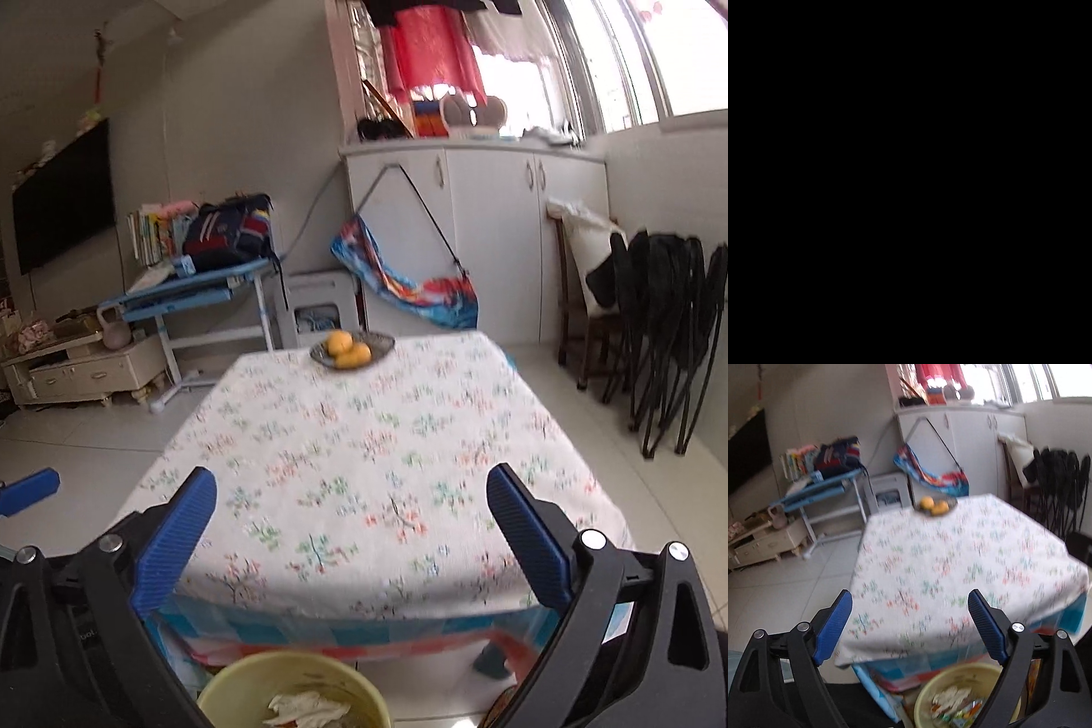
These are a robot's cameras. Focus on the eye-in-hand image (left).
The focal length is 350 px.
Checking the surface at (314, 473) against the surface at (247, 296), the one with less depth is the surface at (314, 473).
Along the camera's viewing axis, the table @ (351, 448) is 37 cm out.
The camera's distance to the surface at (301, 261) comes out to 158 cm.
